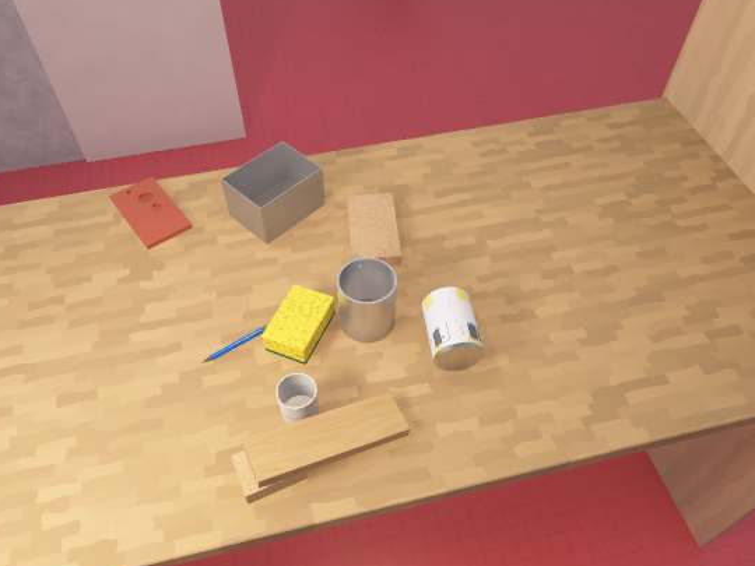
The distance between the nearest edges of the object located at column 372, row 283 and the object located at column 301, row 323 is 1 cm.
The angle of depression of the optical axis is 51°.
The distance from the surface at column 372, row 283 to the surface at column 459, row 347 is 19 cm.
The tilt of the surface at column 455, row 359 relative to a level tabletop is 90°.
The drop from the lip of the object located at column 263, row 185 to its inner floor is 9 cm.
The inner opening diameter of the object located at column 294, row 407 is 5 cm.
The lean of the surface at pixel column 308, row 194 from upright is 0°.
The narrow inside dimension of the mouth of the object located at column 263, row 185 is 10 cm.
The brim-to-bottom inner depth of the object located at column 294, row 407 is 6 cm.
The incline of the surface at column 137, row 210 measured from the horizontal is 1°.
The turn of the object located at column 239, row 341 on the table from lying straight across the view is 36°.
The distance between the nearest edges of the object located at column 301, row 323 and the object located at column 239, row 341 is 1 cm.
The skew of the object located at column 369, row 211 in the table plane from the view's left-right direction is 85°.
